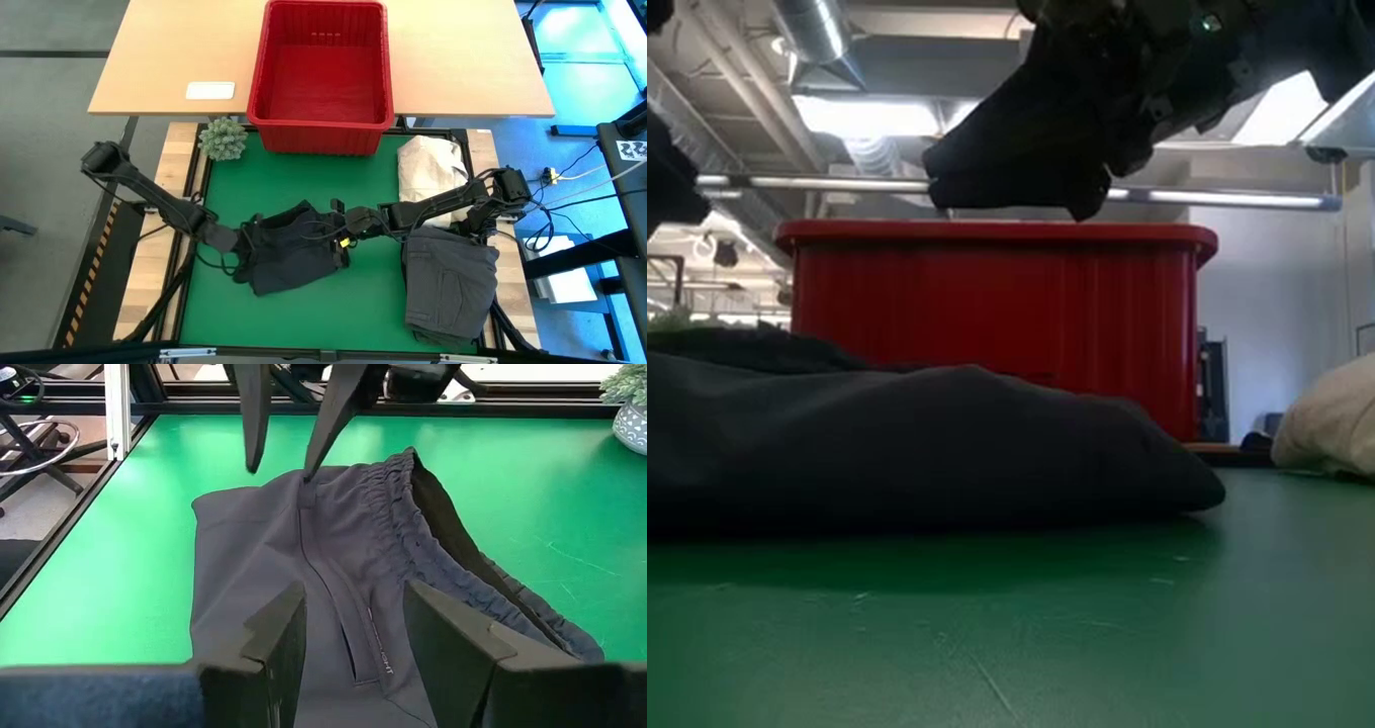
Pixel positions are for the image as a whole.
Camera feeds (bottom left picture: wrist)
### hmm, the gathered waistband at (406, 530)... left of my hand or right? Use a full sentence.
Compared with the jaws, the gathered waistband at (406, 530) is off to the right.

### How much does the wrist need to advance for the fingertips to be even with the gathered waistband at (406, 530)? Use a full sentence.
The forward distance from the fingertips along the tool axis to the gathered waistband at (406, 530) is 5 in.

